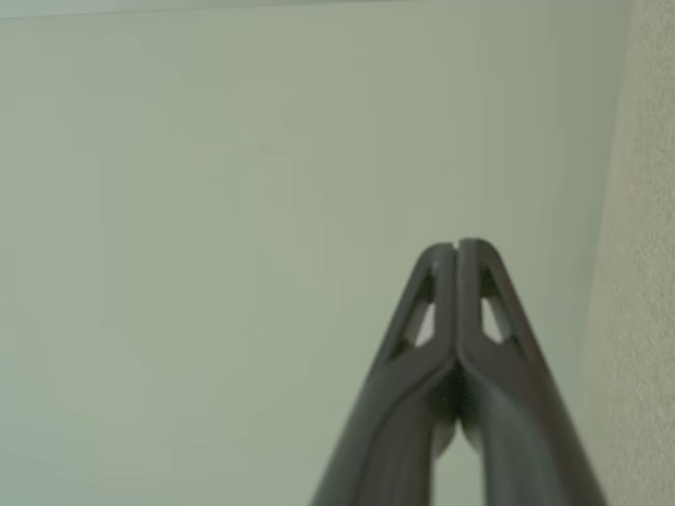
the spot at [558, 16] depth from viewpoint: 0.645 metres.
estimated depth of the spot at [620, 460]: 0.404 metres.
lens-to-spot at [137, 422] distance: 1.000 metres.
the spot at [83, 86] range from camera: 0.715 metres.
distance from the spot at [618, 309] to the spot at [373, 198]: 0.420 metres.
